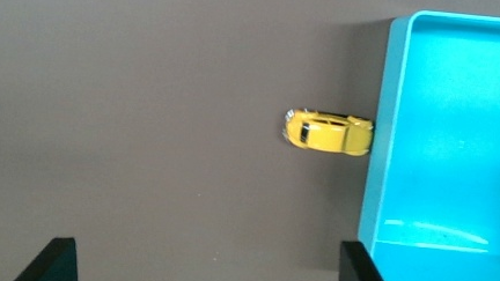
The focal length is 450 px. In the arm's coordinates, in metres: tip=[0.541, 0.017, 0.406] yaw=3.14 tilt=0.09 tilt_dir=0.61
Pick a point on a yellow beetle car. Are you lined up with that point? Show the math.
Yellow beetle car: pixel (317, 131)
Spot straight below the gripper: (252, 81)
Error right in the picture ≈ 0.079 m
Error up in the picture ≈ -0.057 m
Picture right, in the arm's axes = (cos(yaw), sin(yaw)) = (cos(3.14), sin(3.14)) = (-1.000, 0.002)
Picture up, in the arm's axes = (-sin(yaw), cos(yaw)) = (-0.002, -1.000)
Move = error right × picture right + error up × picture up = 0.079 × (-1.000, 0.002) + (-0.057) × (-0.002, -1.000) = (-0.079, 0.057) m
New position = tip + move = (0.541, 0.017) + (-0.079, 0.057) = (0.462, 0.074) m
Length of the move = √((-0.079)² + 0.057²) = 0.097 m
Lined up (within 0.02 m)? 0.097 ≥ 0.02, so no
